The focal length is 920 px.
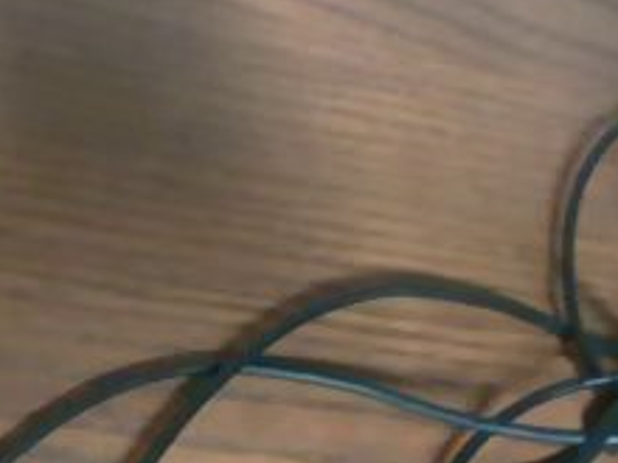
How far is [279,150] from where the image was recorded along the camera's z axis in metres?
0.295

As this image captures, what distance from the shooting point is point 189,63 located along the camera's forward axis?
0.956 ft

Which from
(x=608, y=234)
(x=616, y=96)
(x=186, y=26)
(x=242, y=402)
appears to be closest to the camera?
(x=242, y=402)

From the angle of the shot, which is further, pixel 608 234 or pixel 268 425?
pixel 608 234

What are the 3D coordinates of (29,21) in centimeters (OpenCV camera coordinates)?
(-8.2, -6.1, 27.3)

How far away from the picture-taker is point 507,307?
1.025ft

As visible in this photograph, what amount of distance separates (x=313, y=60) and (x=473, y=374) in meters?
0.118

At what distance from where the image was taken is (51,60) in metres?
0.272

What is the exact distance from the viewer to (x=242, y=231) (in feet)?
0.922

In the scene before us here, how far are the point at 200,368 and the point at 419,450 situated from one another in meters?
0.076

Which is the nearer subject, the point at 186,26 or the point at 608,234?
the point at 186,26

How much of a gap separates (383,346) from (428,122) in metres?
0.085

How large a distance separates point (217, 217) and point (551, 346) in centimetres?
12.8

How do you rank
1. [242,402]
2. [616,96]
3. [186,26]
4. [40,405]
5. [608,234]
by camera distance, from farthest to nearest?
[616,96]
[608,234]
[186,26]
[242,402]
[40,405]

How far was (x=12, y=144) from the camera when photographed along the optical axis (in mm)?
259

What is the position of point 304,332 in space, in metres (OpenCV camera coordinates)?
(-0.001, 0.031, 0.279)

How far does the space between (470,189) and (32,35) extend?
15.3 cm

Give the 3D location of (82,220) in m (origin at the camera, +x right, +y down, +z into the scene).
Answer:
(-0.064, -0.003, 0.261)

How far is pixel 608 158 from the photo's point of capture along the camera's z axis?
0.357m

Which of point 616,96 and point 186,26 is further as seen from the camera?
point 616,96

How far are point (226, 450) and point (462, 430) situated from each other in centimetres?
8.1

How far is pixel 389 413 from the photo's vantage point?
28.3cm

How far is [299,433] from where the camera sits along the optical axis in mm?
268
